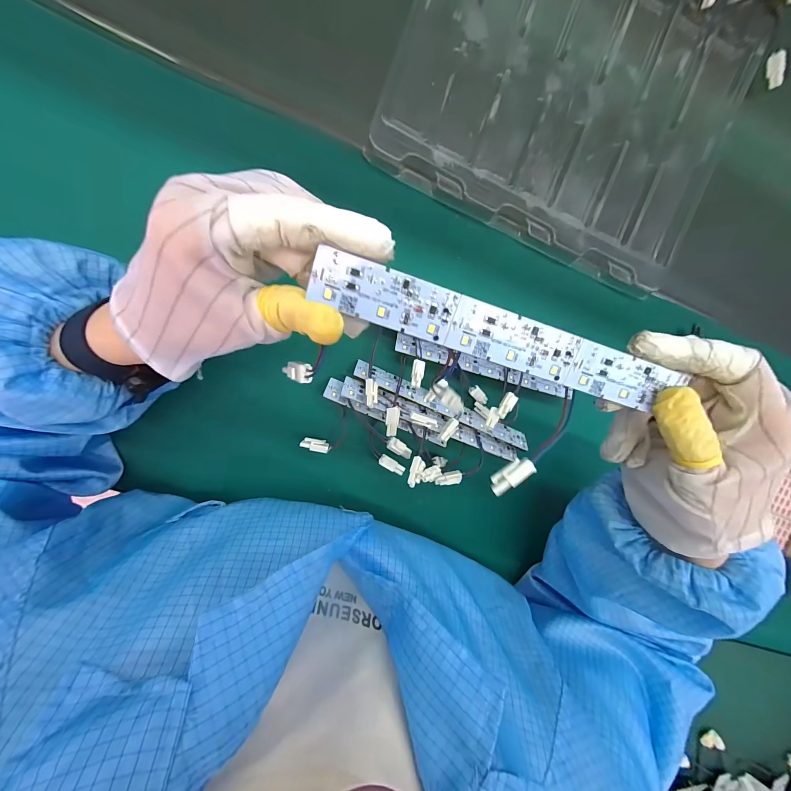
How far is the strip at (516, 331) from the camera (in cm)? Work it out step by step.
Edges: (311, 271), (658, 392)
Actual size ~ 17.0 cm
Size in pixels = sqrt((658 - 311)**2 + (392 - 271)**2) = 367 px
Focal length ~ 330 px
Distance from the camera = focal length * actual size / size in pixels = 330 * 17.0 / 367 = 15.3 cm
